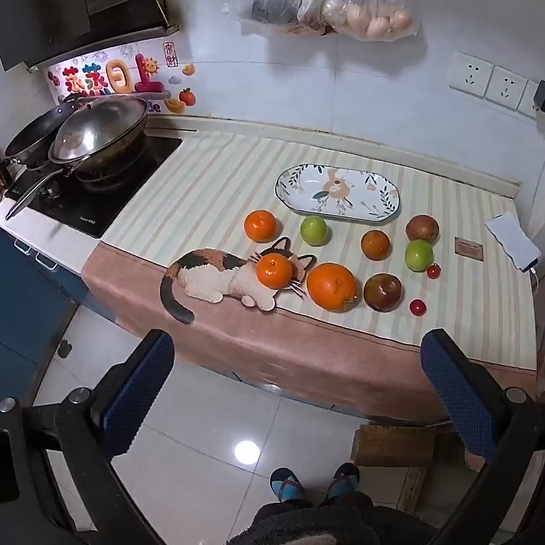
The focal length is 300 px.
Imagine someone sliding the smaller orange at pixel (x=273, y=269) over to the green apple at pixel (x=417, y=252). Right or left, in the image? Return JSON.
Answer:
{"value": "right"}
If the fingers spread to 5 inches, is the smaller orange at pixel (x=273, y=269) narrow enough for them? Return JSON.
Answer:
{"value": true}
In this wrist-camera image, is the floral plate at pixel (x=319, y=190) farther from the camera than the larger orange at pixel (x=330, y=283) or closer to it? Return JSON.
Answer:
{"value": "farther"}
Is the larger orange at pixel (x=330, y=283) positioned on the right or on the left of the green apple at pixel (x=417, y=252), as seen in the image? Return JSON.
Answer:
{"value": "left"}
